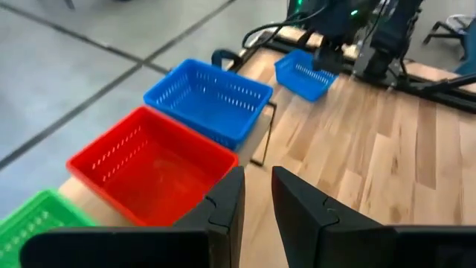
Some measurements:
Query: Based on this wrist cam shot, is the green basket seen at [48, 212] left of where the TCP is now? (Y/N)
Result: Y
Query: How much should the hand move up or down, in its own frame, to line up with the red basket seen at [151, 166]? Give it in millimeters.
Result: 96 mm down
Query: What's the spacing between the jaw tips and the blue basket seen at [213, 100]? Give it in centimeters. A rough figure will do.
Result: Roughly 32 cm
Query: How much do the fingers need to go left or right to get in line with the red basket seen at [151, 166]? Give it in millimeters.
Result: 132 mm to the left
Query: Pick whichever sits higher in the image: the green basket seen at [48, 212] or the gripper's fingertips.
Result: The gripper's fingertips
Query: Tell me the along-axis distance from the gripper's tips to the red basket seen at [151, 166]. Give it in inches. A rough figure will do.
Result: Roughly 8 in
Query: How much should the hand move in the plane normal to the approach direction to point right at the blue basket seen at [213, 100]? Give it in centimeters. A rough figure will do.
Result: 6 cm to the left, then 3 cm down
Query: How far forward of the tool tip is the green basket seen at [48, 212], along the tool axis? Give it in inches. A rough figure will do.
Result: Roughly 4 in
